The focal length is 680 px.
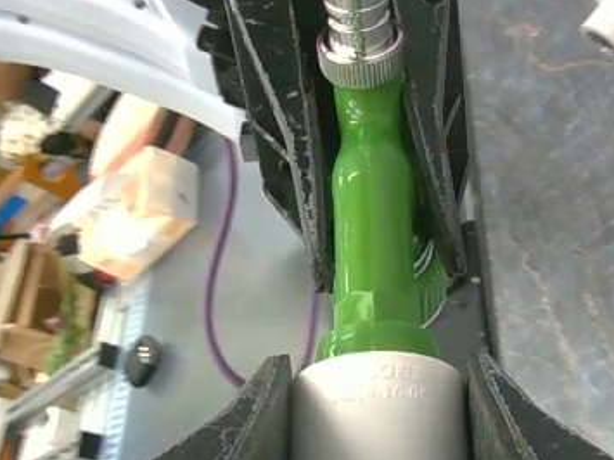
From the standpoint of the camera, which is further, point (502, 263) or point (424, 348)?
point (502, 263)

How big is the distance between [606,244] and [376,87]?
261mm

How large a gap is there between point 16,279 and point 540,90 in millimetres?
2432

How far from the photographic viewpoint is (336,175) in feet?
0.561

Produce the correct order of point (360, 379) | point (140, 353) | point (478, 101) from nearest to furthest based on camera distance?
point (360, 379)
point (478, 101)
point (140, 353)

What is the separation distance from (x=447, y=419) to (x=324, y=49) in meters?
0.097

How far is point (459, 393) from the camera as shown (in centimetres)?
12.8

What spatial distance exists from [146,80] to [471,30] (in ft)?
0.919

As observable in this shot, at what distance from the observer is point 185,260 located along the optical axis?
0.792m

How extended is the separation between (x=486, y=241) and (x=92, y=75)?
0.275m

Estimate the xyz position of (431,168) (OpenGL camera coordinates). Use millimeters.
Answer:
(33, 16, -176)

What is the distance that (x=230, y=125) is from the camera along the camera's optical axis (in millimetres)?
436

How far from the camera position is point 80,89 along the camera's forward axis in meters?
1.381

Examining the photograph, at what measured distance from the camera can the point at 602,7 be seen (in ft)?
1.343

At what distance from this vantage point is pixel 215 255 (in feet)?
2.397

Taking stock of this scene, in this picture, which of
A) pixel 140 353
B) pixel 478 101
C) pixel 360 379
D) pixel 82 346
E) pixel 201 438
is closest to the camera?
pixel 201 438

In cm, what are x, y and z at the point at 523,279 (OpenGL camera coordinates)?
(13.6, -3.1, -41.2)

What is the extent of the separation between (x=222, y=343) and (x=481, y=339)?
307 mm

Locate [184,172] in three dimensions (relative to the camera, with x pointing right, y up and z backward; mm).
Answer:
(-143, 68, -837)

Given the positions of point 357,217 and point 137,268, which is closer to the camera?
point 357,217

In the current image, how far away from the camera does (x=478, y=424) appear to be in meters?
0.112

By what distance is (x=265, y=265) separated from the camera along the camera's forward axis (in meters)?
0.655

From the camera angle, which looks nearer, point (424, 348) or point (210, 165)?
point (424, 348)
